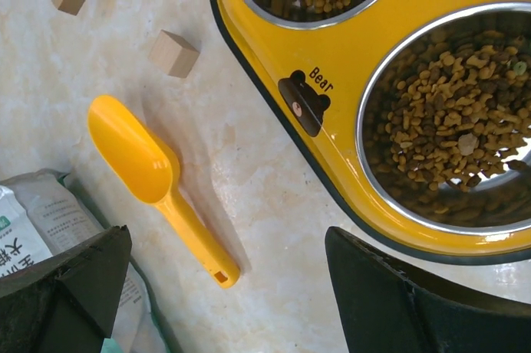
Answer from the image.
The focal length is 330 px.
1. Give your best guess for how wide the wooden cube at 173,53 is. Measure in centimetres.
4.0
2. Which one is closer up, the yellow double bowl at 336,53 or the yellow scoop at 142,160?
yellow double bowl
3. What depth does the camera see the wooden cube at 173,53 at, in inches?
12.0
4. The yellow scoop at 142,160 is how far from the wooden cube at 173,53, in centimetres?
11.2
